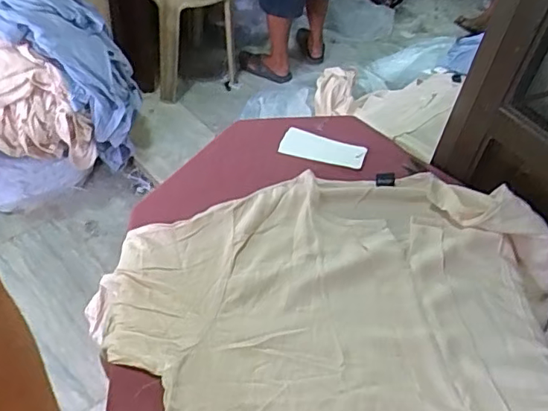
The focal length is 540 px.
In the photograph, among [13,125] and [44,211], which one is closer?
[13,125]

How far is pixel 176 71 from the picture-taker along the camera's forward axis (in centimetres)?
201.7

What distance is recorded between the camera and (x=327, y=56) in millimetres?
2494

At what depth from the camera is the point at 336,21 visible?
2249mm

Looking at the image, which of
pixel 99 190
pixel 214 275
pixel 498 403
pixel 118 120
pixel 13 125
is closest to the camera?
pixel 498 403

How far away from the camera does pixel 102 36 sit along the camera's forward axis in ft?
4.891

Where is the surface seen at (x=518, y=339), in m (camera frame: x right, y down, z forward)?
(0.263, 0.145, 0.580)

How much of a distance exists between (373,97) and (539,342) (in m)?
1.052

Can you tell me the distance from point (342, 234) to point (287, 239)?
70 millimetres

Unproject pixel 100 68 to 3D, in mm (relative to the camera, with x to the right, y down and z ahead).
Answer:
(-474, -376, 1476)

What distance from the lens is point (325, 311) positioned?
23.40 inches

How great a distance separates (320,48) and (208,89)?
0.627 metres

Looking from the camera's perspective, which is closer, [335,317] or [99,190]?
[335,317]

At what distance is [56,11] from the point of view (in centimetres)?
139.7

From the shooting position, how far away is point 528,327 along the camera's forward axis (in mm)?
591

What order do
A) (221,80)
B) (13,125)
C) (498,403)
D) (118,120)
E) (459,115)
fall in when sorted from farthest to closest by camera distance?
(221,80) → (118,120) → (13,125) → (459,115) → (498,403)

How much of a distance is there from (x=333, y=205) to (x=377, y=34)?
2.032m

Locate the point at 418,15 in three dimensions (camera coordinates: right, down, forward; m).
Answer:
(0.729, -0.963, 2.728)

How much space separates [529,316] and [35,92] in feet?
4.142

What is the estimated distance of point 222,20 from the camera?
85.56 inches

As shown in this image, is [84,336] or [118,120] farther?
[118,120]

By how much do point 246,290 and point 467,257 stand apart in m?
0.267

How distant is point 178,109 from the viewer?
6.649 ft
